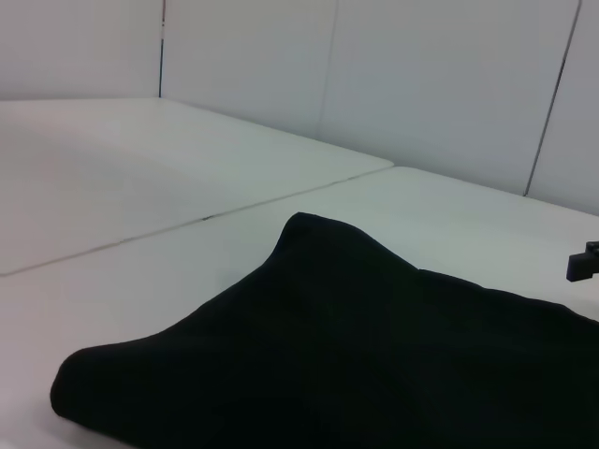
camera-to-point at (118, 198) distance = 58.6 centimeters.
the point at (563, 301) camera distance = 50.3 centimeters.
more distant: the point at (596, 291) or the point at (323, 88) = The point at (323, 88).
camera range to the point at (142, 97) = 114.0 centimeters.
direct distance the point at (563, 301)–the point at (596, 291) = 5.6 centimeters.
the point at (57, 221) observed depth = 50.9 centimeters.
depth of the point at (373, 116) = 95.9 centimeters.
